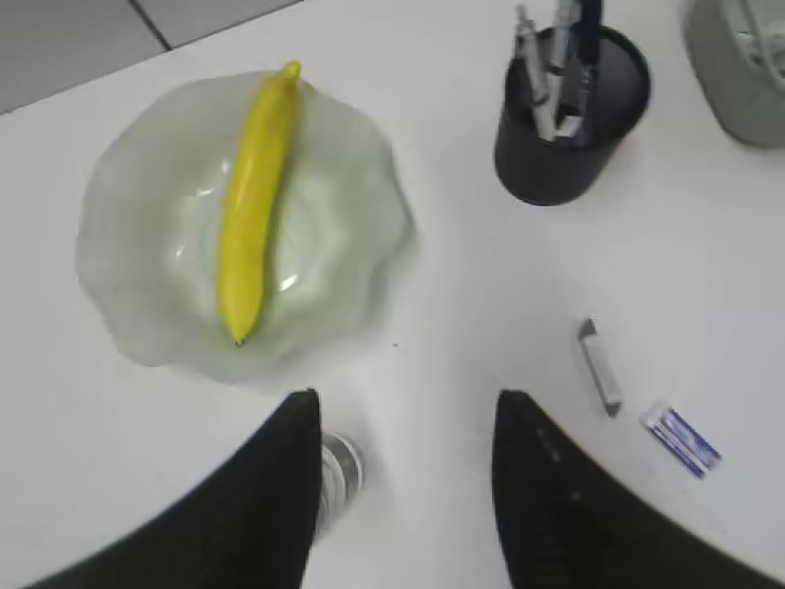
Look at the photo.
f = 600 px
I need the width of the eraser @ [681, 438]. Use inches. 0.8 inches
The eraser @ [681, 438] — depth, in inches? 15.3 inches
